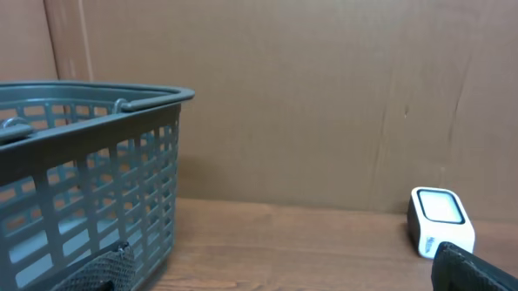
left or right from the gripper to the grey plastic basket at [88, 158]: Left.
the grey plastic basket at [88, 158] along-axis offset from the gripper tips: 15.0 centimetres.
